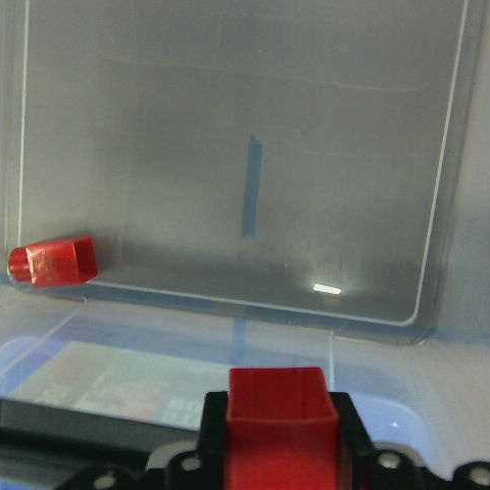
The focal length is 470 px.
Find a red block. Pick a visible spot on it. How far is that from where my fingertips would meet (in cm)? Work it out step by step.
Where the fingertips would meet: at (282, 416), depth ≈ 16.0 cm
Red block: at (55, 262), depth ≈ 32.9 cm
Forward = object depth - fingertip depth = 32.9 - 16.0 = 16.9 cm
Right of the fingertips ≈ -14.5 cm
Down from the fingertips ≈ -4.6 cm
Straight-line distance = √(forward² + right² + down²) = √(16.9² + (-14.5)² + (-4.6)²) = 22.7 cm
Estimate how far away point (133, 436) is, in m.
0.197
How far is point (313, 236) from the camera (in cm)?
34.0
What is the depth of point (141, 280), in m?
0.359
